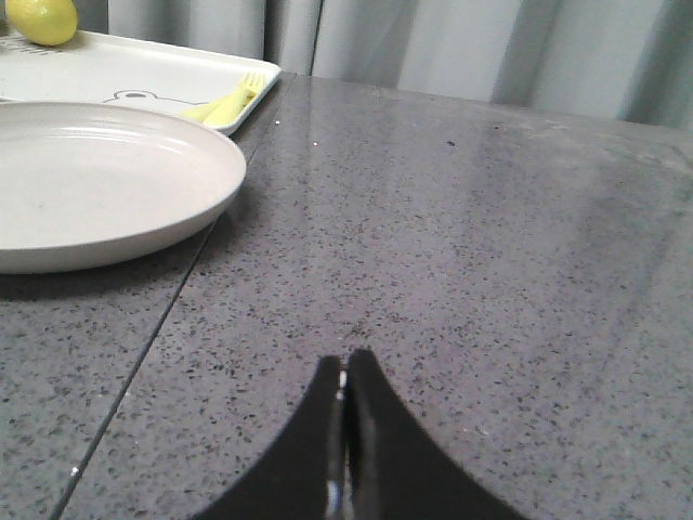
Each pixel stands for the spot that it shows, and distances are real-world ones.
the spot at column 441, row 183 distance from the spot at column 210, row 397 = 26 centimetres.
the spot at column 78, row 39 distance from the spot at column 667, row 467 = 68 centimetres.
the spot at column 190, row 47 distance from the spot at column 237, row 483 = 67 centimetres.
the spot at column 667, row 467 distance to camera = 18 centimetres.
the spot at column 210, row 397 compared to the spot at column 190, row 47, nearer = The spot at column 210, row 397.
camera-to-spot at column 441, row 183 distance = 40 centimetres.
